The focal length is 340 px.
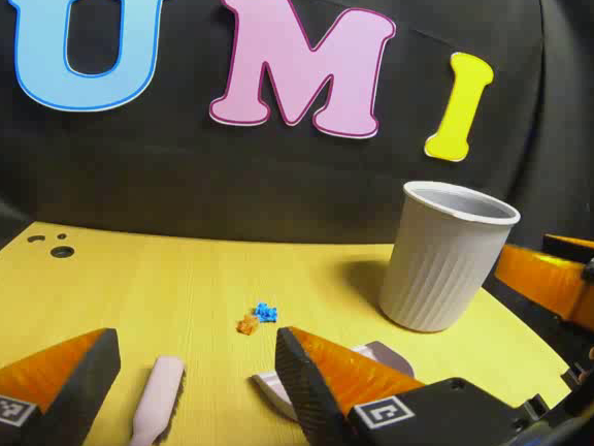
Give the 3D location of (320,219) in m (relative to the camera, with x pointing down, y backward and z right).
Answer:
(-0.009, -0.772, 0.055)

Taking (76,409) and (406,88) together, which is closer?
(76,409)

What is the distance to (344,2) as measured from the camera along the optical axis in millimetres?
493

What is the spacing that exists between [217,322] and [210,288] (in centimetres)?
9.8

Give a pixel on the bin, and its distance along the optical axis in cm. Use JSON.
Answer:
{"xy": [443, 256], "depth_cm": 48.7}

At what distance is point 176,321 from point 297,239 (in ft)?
1.289

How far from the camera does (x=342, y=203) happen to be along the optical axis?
75.7cm

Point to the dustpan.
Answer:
(268,387)

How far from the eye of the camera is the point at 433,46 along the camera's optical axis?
57.9 centimetres

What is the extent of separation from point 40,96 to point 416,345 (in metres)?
0.848

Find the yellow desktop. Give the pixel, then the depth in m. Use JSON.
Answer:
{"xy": [173, 292], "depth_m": 0.547}

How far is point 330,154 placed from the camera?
67.2 cm

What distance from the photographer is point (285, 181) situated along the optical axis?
68.9 cm

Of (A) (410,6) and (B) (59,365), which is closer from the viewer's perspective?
(B) (59,365)

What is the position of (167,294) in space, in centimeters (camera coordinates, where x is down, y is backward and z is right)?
(14.9, -53.7, -21.9)

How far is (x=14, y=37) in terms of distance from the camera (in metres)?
0.338

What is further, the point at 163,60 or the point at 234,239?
the point at 234,239

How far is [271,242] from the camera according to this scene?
2.609ft

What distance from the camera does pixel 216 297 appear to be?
0.562 meters

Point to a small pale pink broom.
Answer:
(144, 439)

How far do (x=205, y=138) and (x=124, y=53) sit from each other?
24.0 cm
